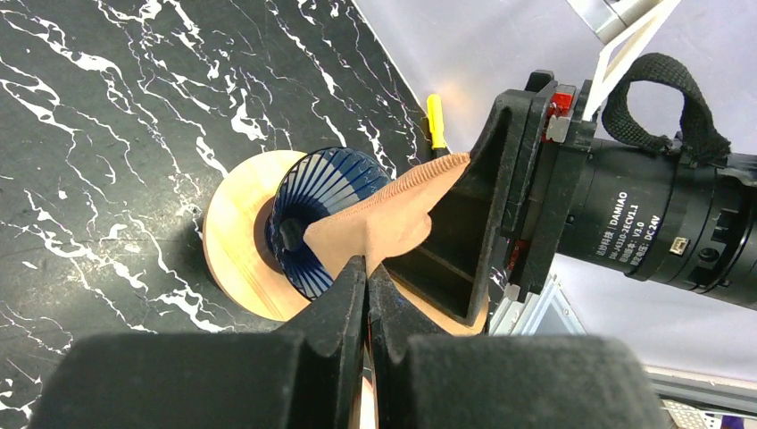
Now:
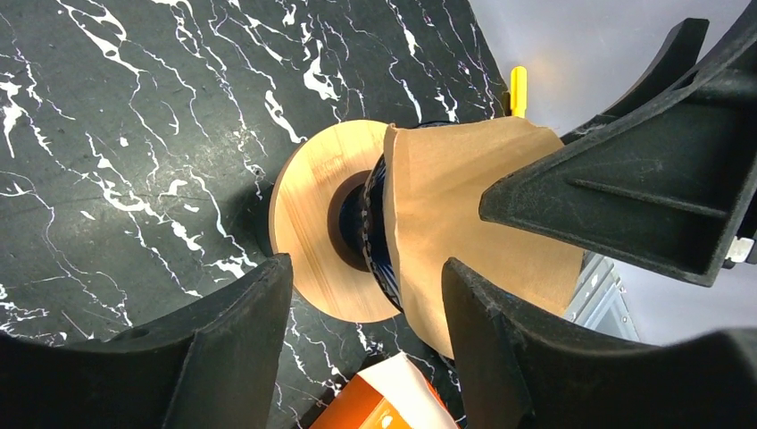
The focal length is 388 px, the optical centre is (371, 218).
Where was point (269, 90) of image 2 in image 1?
[199, 137]
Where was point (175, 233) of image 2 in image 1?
[118, 273]
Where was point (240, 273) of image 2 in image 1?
[184, 304]
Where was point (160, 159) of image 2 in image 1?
[99, 207]
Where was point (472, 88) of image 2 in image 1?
[392, 117]
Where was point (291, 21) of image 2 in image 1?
[215, 75]
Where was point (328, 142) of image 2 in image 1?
[244, 173]
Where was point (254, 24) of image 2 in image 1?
[181, 80]
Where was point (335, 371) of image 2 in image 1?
hidden
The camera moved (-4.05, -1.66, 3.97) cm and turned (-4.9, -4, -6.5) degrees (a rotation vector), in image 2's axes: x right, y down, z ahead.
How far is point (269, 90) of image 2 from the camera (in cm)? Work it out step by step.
In image 1: (199, 137)
Lens distortion: small
With the camera's turn undone = (199, 137) rotated by (4.9, 4, 6.5) degrees = (239, 87)
Parallax in x = 239 - 269 = -30 px
Pixels from centre = 239 - 371 = -132 px
Depth = (focal length * move right - pixels from centre * move ahead) / parallax = (388 * (-4.05) - (-132) * 3.97) / (-30) = (-1571.4 - (-524.04)) / (-30) = -1047.36 / (-30) = 34.9 cm
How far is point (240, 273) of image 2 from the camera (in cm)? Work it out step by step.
In image 1: (184, 304)
Lens distortion: small
With the camera's turn undone = (184, 304) rotated by (4.9, 4, 6.5) degrees = (212, 249)
Parallax in x = 212 - 240 = -28 px
Pixels from centre = 212 - 371 = -159 px
Depth = (focal length * move right - pixels from centre * move ahead) / parallax = (388 * (-4.05) - (-159) * 3.97) / (-28) = (-1571.4 - (-631.23)) / (-28) = -940.17 / (-28) = 33.6 cm
